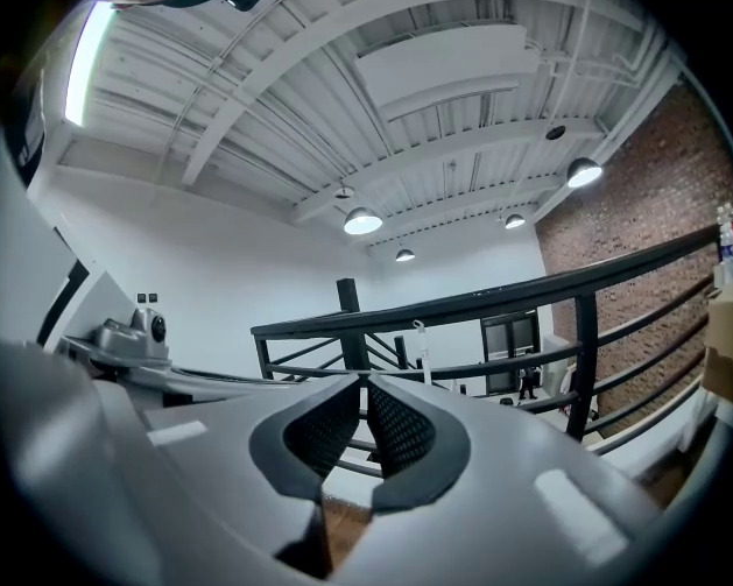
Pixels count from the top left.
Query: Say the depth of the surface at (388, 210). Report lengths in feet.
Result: Around 12.3 ft.
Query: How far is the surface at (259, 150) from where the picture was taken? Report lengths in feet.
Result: Around 5.2 ft.
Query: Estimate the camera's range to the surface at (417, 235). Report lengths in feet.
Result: Around 17.6 ft.
